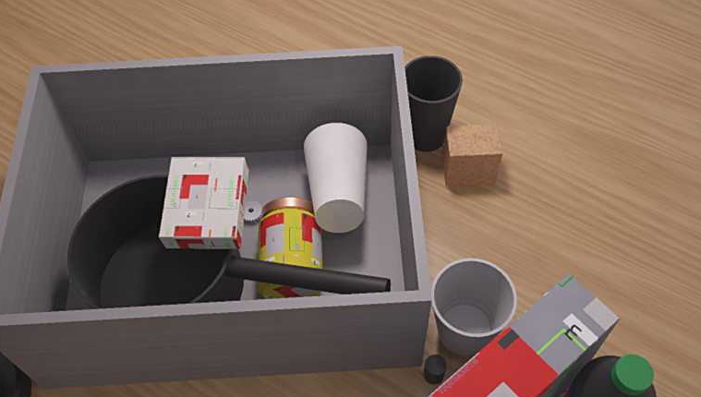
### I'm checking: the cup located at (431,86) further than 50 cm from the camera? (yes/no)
Yes

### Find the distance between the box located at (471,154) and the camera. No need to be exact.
~87 cm

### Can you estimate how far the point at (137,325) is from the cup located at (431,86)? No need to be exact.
~46 cm

